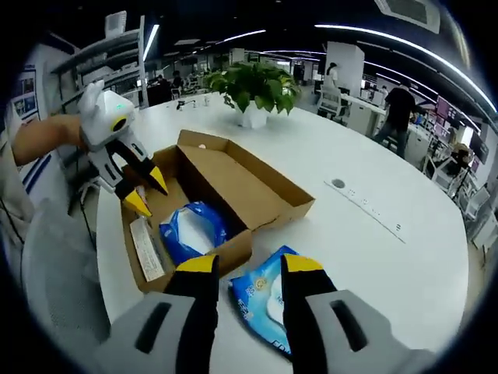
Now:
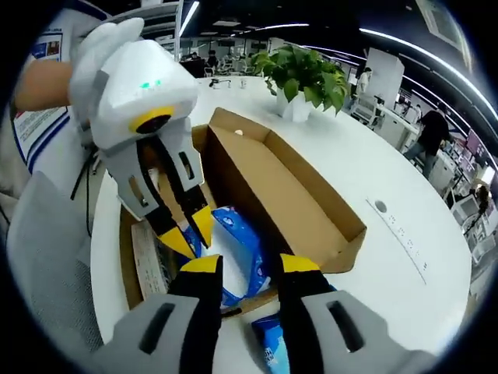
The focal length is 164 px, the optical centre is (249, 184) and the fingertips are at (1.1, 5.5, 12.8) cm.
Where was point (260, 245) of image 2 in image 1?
[222, 221]
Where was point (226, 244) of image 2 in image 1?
[198, 224]
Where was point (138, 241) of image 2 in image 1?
[136, 232]
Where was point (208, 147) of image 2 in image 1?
[180, 163]
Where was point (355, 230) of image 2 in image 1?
[302, 200]
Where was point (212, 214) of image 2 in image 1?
[186, 206]
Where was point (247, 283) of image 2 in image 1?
[215, 246]
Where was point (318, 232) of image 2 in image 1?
[268, 206]
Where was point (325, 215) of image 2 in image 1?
[277, 195]
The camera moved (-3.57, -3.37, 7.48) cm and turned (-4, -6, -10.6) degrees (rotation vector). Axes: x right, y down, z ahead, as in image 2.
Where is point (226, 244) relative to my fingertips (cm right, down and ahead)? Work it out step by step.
Same point in image 1: (198, 224)
Lens distortion: small
Corrected for the turn = (198, 224) rotated by (4, 6, 10.6) degrees = (212, 203)
Disparity in y = 203 - 244 = -41 px
Pixels from centre = 203 - 184 = 19 px
Depth = (focal length * move down - pixels from centre * move ahead) / disparity = (164 * (-3.37) - 19 * 7.48) / (-41) = (-552.68 - 142.12) / (-41) = -694.8 / (-41) = 16.9 cm
Right of the camera ≈ -2.5 cm
Down from the camera ≈ 6.6 cm
From the fingertips = (right, down, depth) - fingertips = (-2.5, 6.6, 16.9) - (1.1, 5.5, 12.8) = (-3.6, 1.1, 4.1) cm
Is that point where the fingertips would close? no
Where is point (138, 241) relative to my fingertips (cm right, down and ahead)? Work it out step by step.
Same point in image 1: (136, 232)
Lens distortion: too large to triangulate
Depth by eye ≈ 14.3 cm
Right of the camera ≈ -12.2 cm
Down from the camera ≈ 6.3 cm
From the fingertips = (right, down, depth) - fingertips = (-12.2, 6.3, 14.3) - (1.1, 5.5, 12.8) = (-13.3, 0.8, 1.5) cm
Is that point where the fingertips would close? no
